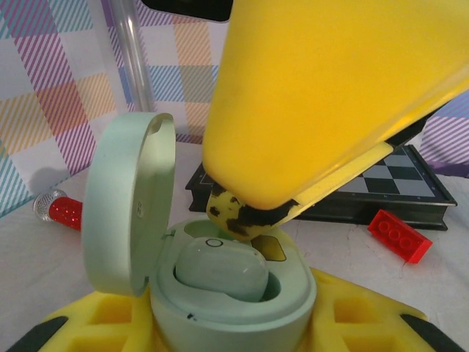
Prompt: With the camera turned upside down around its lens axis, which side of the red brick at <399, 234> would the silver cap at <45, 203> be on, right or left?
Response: right

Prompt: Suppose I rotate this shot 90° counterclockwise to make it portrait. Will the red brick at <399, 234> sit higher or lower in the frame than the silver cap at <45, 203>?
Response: higher

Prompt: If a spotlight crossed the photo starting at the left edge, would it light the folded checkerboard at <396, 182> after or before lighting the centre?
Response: after

